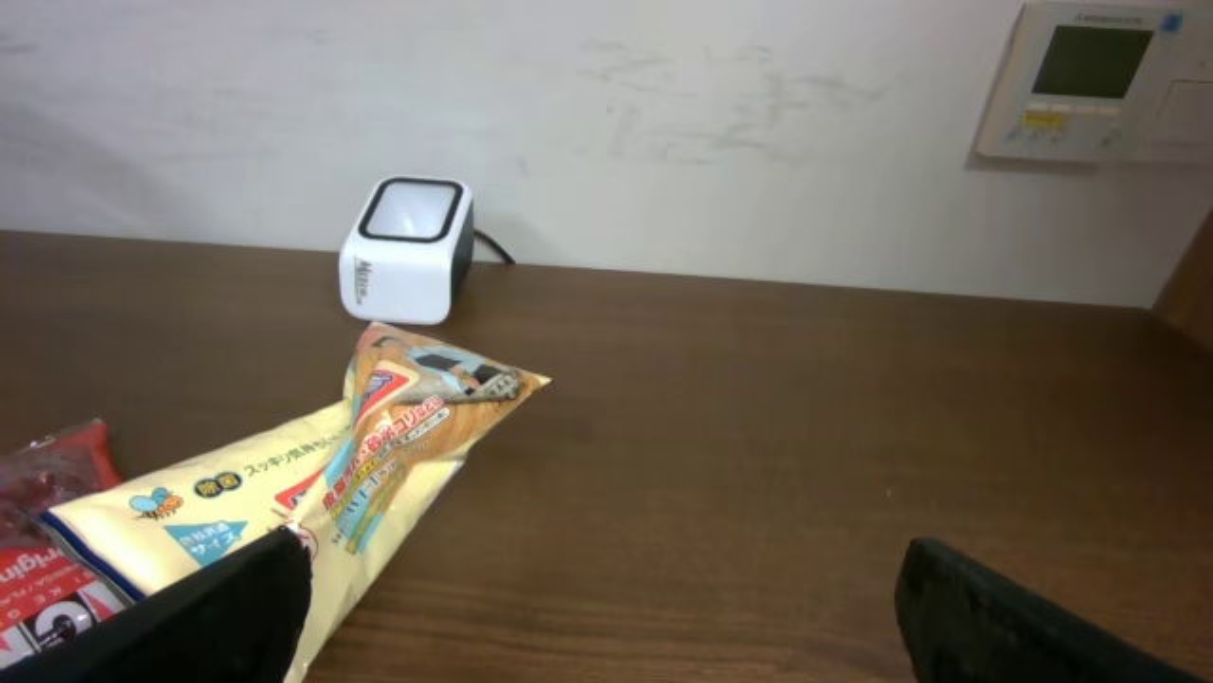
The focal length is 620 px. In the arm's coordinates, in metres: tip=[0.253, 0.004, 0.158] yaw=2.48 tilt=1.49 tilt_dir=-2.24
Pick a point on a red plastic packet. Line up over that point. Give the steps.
Red plastic packet: pixel (57, 600)
Going straight down, the gripper lands: below the picture
Gap right in the picture ~ -0.204 m
Gap up in the picture ~ 0.092 m
Picture right, in the arm's axes = (cos(yaw), sin(yaw)) = (cos(2.48), sin(2.48)) = (-0.789, 0.614)
Picture up, in the arm's axes = (-sin(yaw), cos(yaw)) = (-0.614, -0.789)
Move = gap right * picture right + gap up * picture up = -0.204 * (-0.789, 0.614) + 0.092 * (-0.614, -0.789) = (0.104, -0.198) m
Goal = tip + move = (0.253, 0.004) + (0.104, -0.198) = (0.357, -0.194) m
Length of the move = sqrt(0.104**2 + (-0.198)**2) = 0.224 m
Lined up to begin with (within 0.02 m)? 0.224 >= 0.02, so no
